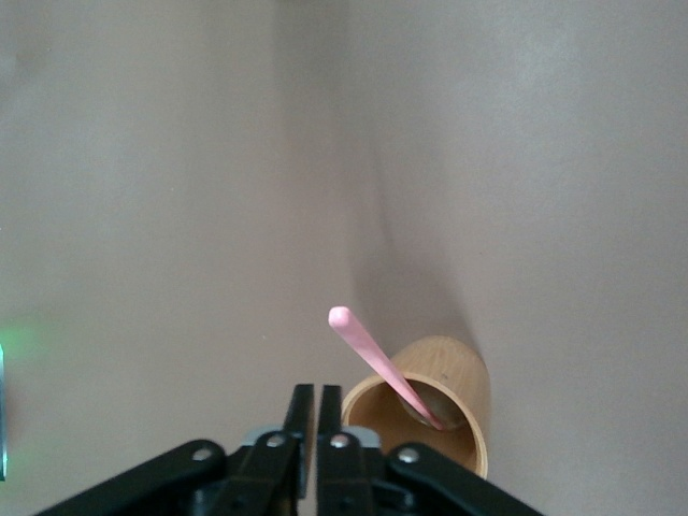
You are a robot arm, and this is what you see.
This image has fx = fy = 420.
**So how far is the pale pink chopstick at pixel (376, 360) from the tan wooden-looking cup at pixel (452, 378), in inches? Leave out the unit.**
2.3

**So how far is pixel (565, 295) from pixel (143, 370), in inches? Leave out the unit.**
16.2

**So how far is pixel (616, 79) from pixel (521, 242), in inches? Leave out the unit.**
5.1

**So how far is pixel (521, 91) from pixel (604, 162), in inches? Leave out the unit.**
3.1

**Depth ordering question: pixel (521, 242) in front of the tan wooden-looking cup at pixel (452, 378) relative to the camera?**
Nope

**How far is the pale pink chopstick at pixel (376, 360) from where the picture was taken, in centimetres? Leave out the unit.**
20.3

